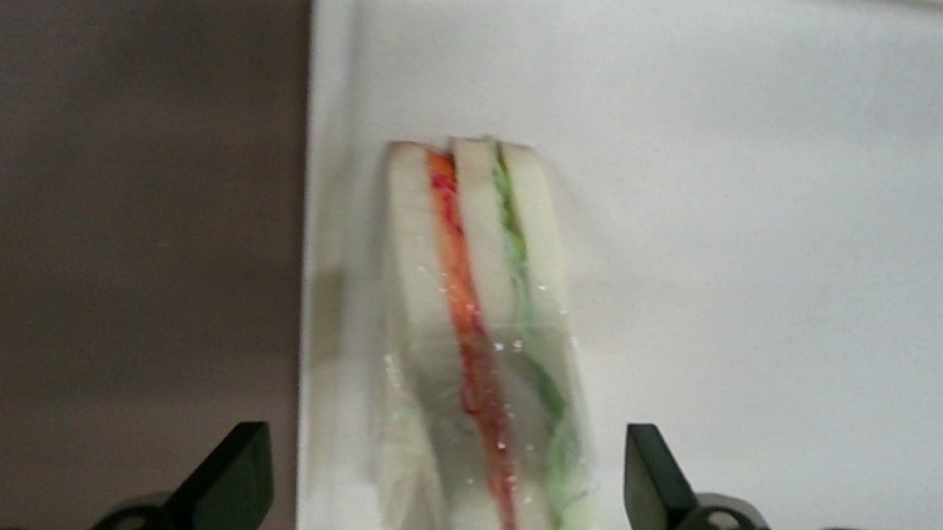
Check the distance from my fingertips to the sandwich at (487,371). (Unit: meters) Looks like 0.019 m.
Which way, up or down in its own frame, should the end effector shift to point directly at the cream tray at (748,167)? Move the gripper up.
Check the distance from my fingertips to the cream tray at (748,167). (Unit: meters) Looks like 0.139 m.
